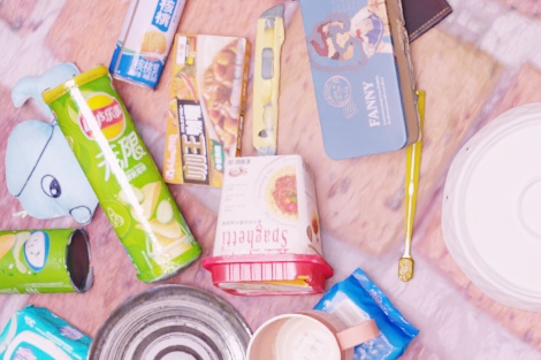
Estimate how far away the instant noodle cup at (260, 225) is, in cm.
102.6
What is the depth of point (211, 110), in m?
1.064
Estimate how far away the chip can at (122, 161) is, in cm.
105.3
